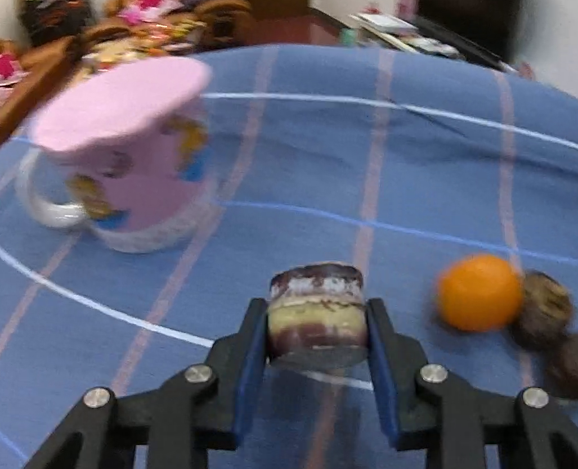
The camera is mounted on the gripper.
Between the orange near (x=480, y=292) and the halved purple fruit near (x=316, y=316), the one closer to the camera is the halved purple fruit.
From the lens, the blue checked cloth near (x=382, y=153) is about 8.6 in away.
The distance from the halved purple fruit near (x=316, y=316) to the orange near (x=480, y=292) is 3.2 in.
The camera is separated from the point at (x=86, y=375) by 5.2 in.
